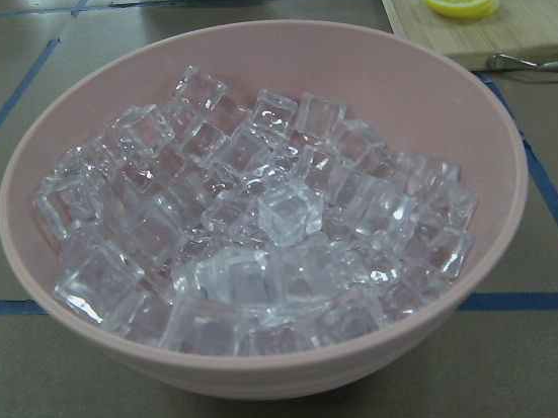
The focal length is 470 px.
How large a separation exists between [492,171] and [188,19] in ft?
1.320

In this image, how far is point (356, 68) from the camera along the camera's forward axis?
0.255 m

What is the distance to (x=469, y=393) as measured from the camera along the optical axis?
8.34 inches

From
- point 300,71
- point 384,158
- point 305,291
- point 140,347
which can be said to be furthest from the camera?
point 300,71

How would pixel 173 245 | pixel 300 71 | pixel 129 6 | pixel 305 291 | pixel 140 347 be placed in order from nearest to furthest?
pixel 140 347, pixel 305 291, pixel 173 245, pixel 300 71, pixel 129 6

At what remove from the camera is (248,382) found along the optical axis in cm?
13.3

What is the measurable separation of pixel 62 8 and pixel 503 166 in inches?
21.31

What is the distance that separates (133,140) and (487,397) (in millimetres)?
205

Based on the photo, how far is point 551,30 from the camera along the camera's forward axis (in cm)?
39.2

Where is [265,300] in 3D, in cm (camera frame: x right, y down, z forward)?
(-0.5, 3.1, 16.3)

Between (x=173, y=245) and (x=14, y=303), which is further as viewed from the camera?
(x=14, y=303)

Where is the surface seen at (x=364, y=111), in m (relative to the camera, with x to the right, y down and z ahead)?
(0.047, -0.054, 0.263)

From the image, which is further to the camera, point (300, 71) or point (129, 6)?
point (129, 6)

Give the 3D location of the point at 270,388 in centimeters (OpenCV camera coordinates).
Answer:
(-0.2, 5.3, 14.0)

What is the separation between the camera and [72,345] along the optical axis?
0.239 meters

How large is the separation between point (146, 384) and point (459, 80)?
7.95 inches

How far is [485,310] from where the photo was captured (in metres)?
0.240

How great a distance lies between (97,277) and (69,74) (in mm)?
332

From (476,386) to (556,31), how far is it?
317 millimetres

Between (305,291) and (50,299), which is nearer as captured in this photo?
(50,299)

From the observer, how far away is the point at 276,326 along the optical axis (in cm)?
15.6

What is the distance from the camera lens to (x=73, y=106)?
22.4 cm

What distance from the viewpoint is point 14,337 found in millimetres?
244
